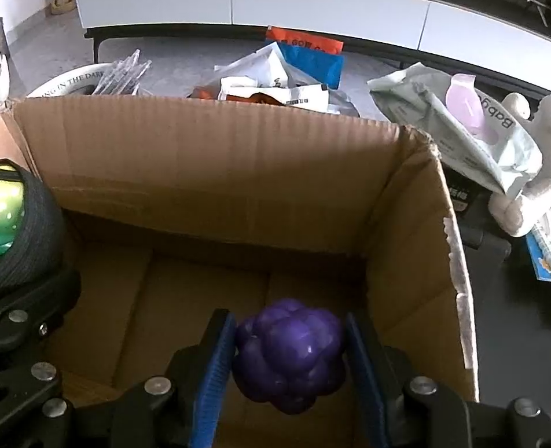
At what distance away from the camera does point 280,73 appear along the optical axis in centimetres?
24.6

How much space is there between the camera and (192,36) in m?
1.156

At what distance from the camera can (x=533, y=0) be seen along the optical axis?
3.032 ft

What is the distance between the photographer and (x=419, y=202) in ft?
0.445

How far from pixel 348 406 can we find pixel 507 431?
15.6 centimetres

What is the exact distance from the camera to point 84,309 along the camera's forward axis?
0.230 metres

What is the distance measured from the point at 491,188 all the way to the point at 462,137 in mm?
42

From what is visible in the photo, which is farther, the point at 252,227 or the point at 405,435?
the point at 252,227

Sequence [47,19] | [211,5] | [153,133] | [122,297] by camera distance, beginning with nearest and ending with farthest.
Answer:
[153,133]
[122,297]
[211,5]
[47,19]

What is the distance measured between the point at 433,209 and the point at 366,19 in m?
1.119

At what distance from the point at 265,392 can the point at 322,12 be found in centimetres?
117.9

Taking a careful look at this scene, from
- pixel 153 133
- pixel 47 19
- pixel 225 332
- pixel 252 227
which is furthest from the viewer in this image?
pixel 47 19

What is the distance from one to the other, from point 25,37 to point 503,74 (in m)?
2.706

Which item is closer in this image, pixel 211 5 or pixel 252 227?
pixel 252 227

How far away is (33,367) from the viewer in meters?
0.072

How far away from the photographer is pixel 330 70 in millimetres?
272

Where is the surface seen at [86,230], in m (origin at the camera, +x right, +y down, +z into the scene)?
(-0.142, 0.005, 0.242)

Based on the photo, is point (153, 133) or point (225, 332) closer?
point (225, 332)

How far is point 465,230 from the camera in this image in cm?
24.3

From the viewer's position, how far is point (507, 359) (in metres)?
0.223

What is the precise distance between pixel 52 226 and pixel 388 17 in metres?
1.167

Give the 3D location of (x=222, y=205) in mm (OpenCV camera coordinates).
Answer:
(-26, -9, 174)

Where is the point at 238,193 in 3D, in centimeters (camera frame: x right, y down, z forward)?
(-1.8, -1.5, 16.8)
